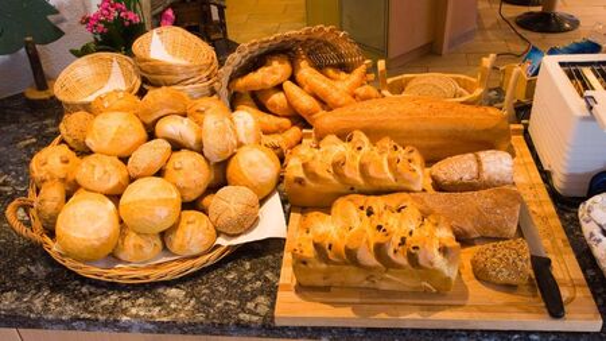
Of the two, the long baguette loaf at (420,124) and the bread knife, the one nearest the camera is the bread knife.
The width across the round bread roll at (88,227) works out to 0.1 m.
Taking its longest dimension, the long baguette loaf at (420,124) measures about 0.3 m.
